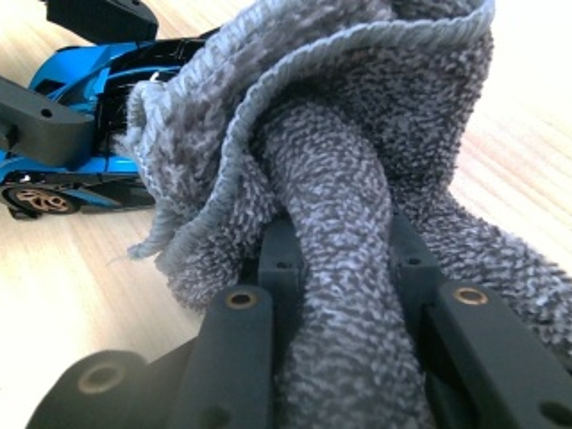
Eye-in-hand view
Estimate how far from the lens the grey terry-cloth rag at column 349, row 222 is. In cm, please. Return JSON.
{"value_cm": 7.3}
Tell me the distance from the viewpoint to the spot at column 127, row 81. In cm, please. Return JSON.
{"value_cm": 13.1}
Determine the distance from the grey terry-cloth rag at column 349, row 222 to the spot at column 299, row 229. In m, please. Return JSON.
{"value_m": 0.011}
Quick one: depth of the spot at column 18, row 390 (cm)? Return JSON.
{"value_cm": 12.4}
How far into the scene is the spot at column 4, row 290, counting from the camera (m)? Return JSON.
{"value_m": 0.143}
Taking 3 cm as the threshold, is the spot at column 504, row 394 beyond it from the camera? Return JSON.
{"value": true}
